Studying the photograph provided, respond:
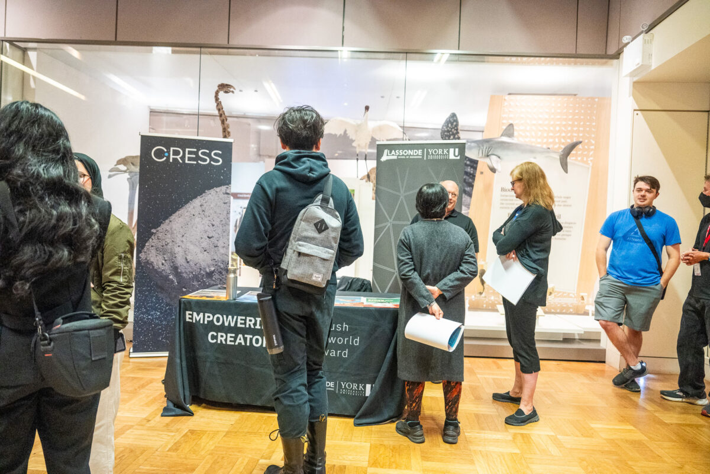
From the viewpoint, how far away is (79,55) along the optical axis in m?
4.58

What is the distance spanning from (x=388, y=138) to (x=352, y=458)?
3.04m

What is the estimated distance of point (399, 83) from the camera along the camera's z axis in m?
4.50

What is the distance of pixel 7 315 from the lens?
1040 mm

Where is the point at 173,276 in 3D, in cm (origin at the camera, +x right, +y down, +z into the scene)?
(-150, 33, 384)

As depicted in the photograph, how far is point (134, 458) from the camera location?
2.20 metres

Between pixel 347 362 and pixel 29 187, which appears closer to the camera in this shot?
pixel 29 187

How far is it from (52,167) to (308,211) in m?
0.84

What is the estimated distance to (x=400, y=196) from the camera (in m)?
3.71

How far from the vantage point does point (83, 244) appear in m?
1.09

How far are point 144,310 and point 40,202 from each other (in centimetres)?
307

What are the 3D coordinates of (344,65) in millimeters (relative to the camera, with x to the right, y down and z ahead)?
(-106, -1666, 4523)

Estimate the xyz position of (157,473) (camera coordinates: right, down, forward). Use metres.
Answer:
(-0.88, 1.05, 2.06)

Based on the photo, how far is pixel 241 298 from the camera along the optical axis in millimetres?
2893

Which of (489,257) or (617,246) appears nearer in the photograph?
(617,246)

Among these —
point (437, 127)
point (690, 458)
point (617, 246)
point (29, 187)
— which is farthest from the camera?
point (437, 127)

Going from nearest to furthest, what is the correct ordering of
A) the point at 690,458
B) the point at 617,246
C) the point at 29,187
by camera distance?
the point at 29,187 < the point at 690,458 < the point at 617,246

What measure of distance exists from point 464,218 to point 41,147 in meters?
2.70

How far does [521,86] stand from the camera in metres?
4.48

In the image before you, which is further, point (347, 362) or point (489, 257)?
point (489, 257)

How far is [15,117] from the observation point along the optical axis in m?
1.04

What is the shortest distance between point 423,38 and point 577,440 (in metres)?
3.60

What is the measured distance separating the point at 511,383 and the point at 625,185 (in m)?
2.02
